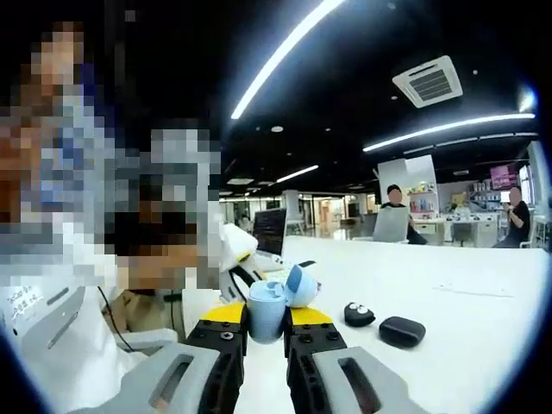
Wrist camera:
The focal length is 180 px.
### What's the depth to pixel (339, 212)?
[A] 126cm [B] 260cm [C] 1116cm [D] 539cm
[D] 539cm

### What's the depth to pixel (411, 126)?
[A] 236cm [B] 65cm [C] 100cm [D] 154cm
[A] 236cm

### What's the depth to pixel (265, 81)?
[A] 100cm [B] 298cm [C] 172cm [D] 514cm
[C] 172cm

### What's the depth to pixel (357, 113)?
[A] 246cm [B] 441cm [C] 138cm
[A] 246cm

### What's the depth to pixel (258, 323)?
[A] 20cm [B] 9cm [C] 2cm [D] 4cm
[B] 9cm

